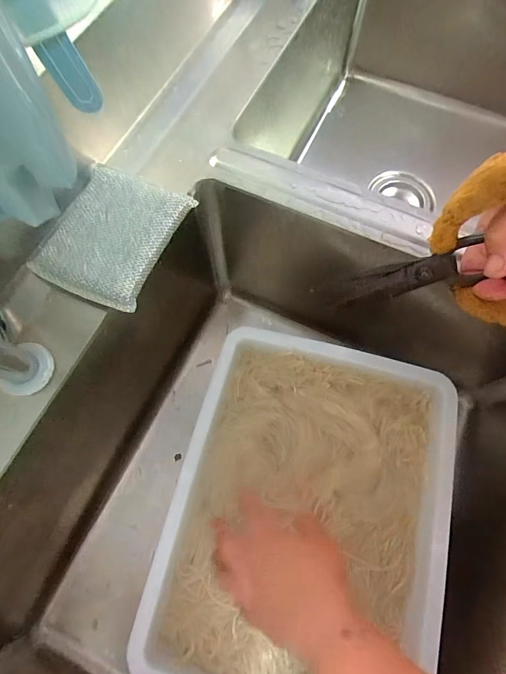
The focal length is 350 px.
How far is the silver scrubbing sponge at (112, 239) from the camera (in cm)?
30.2
